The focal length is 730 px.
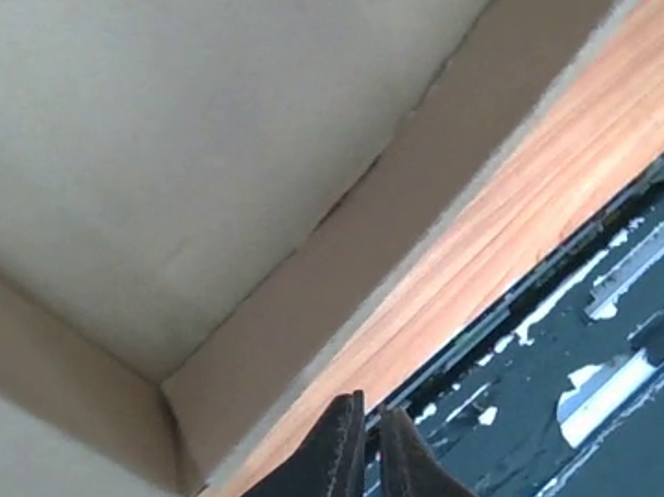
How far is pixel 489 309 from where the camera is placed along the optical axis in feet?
0.855

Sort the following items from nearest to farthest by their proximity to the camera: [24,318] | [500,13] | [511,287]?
[24,318] → [500,13] → [511,287]

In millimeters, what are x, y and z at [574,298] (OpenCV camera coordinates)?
(93, 19, 271)

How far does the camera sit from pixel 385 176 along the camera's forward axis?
21.4cm

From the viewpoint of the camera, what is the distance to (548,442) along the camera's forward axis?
27.6cm

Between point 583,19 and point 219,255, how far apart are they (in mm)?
123

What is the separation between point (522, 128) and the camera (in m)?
0.181

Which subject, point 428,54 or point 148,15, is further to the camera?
point 428,54

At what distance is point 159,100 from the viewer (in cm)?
21.3

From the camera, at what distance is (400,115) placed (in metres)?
0.237

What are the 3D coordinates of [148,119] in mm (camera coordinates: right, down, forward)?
(-52, -36, 213)

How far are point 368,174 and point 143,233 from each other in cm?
7.0

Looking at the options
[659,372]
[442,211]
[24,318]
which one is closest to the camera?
[442,211]

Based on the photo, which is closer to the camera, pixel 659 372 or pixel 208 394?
pixel 208 394

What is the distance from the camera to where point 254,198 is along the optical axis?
0.226m

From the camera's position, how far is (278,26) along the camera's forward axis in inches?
8.70

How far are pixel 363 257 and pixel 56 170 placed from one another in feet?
0.293

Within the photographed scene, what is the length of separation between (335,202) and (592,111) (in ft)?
0.337

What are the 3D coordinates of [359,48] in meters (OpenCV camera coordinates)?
(0.009, -0.061, 0.230)

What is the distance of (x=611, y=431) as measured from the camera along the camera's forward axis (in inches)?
11.22

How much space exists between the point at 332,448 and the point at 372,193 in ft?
0.377

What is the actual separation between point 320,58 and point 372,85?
1.9 cm

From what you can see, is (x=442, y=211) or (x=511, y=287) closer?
(x=442, y=211)
